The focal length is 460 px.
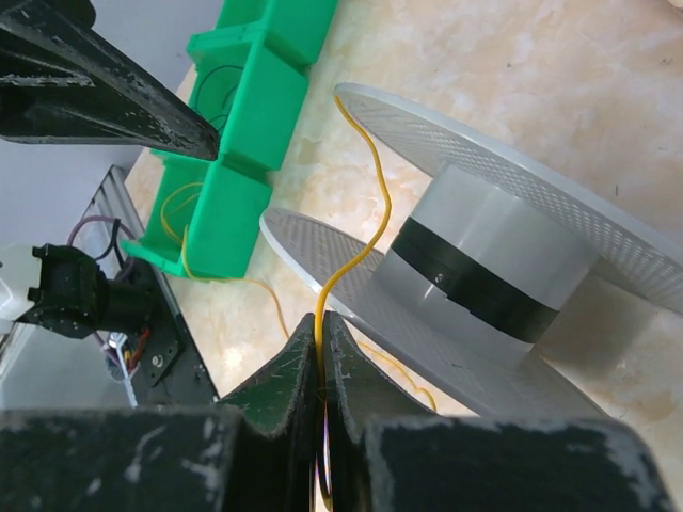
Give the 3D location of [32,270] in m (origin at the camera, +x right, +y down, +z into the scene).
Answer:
(-0.312, 0.015, 0.458)

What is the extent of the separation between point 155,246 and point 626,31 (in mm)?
480

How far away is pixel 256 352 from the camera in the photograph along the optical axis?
0.448 meters

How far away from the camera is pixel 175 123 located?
0.125 m

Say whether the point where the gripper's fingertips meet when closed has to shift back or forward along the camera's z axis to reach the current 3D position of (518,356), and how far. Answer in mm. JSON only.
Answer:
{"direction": "forward", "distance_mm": 45}

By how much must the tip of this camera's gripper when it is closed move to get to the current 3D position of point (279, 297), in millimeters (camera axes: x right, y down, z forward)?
(-54, 18, 297)

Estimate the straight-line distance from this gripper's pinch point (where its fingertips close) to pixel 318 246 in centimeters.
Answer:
5.6

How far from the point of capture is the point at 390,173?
39.6 centimetres

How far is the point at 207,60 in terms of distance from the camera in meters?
0.516

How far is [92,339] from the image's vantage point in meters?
0.662

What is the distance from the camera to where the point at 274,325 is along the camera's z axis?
1.448ft

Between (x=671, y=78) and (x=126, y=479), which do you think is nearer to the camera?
(x=126, y=479)

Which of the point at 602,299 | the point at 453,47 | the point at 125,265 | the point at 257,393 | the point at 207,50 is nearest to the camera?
the point at 257,393

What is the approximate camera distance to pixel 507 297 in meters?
0.183

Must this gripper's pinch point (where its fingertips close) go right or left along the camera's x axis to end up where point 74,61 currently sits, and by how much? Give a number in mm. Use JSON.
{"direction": "left", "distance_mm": 61}

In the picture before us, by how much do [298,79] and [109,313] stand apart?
33.7 centimetres

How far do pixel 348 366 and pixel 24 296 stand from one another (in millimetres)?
467

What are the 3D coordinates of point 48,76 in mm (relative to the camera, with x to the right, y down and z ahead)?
(-80, -49, 124)

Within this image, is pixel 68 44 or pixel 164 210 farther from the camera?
pixel 164 210

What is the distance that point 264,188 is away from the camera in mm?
478

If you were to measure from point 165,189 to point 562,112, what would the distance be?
43.4cm

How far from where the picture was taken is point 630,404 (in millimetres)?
254

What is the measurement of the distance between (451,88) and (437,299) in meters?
0.250

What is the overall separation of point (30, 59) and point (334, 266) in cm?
11.8

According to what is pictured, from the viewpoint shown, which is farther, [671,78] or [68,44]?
[671,78]

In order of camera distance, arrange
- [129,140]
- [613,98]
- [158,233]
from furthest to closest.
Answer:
[158,233] > [613,98] > [129,140]

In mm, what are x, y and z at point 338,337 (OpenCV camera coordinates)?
(-1, 21, 119)
